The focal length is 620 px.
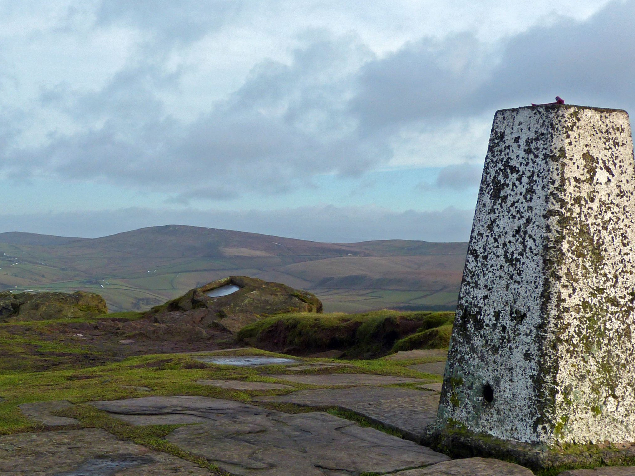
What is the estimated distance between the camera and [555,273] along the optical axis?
4254 mm

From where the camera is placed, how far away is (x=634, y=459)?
424cm

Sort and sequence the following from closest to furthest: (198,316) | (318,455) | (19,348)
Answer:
(318,455) < (19,348) < (198,316)

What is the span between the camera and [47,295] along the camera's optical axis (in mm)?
29647

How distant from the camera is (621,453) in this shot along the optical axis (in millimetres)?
4230

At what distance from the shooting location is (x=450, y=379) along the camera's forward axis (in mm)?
4717

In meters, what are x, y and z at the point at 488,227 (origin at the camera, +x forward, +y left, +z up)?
(4.66, -1.30, 0.08)

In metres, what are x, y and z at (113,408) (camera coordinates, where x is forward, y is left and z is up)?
(5.77, 1.90, -1.59)

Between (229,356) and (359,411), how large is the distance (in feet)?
20.4

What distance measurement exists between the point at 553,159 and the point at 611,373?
1.59m

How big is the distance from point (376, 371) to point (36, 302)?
2396cm

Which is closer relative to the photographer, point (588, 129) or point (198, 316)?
point (588, 129)

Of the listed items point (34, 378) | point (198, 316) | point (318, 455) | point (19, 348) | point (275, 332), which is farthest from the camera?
point (198, 316)

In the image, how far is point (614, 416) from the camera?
4310mm

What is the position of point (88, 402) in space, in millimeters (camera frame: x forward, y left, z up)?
(6056, 2232, -1614)

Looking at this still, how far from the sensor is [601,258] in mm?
4444

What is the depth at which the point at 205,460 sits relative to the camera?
13.8 ft

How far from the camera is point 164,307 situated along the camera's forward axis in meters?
27.9

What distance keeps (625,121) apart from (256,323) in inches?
667

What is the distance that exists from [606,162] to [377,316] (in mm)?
12954

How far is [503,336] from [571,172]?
128cm

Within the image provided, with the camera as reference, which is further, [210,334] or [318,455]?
[210,334]

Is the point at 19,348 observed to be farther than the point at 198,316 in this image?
No
